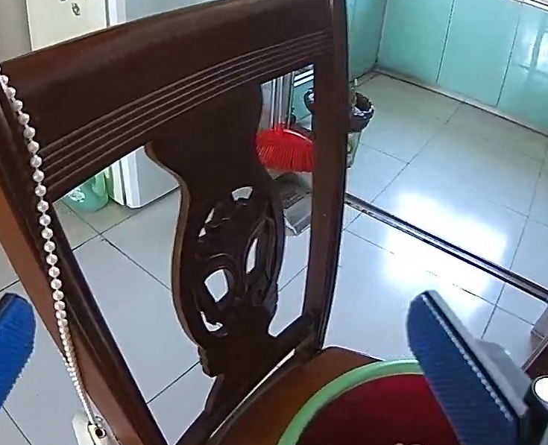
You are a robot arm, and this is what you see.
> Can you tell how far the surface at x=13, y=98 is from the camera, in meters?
0.200 meters.
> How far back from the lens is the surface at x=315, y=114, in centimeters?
52.5 centimeters.
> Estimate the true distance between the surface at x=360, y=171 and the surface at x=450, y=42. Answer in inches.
47.9 inches.
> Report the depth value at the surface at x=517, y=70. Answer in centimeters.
228.4 centimeters.
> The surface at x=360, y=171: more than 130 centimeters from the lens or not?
Yes.
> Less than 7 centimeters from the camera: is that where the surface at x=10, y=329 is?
No.
